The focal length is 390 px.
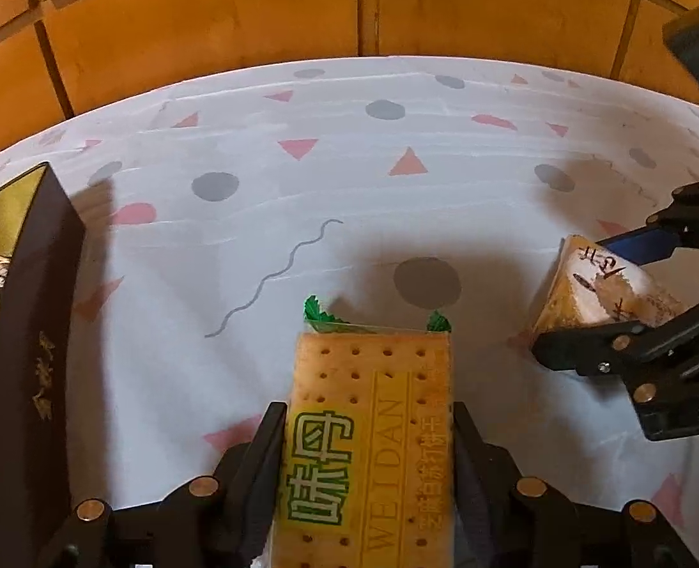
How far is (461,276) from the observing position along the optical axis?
17.7cm

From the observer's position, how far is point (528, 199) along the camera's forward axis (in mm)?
219

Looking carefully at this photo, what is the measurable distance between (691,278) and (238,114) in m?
0.352

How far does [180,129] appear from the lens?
11.08 inches

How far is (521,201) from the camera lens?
0.217m

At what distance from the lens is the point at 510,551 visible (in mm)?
57

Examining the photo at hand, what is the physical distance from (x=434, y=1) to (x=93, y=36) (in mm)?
393

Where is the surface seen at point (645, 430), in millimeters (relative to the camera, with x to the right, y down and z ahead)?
(87, 42, 86)

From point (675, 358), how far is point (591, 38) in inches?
20.83

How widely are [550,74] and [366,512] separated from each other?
0.497m

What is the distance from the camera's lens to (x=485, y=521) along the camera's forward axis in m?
0.067

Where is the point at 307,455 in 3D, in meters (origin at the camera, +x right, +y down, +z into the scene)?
(-0.012, 0.046, 0.099)

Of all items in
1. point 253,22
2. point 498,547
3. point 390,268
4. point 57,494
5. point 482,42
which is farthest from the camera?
point 482,42

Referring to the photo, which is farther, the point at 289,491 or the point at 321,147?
the point at 321,147

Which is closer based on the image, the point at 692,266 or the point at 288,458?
the point at 288,458

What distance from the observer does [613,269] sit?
15.3 cm

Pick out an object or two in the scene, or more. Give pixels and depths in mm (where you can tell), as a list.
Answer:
- dark open gift box (23, 372)
- cracker packet (368, 474): 94 mm

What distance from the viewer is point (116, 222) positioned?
21.1 centimetres
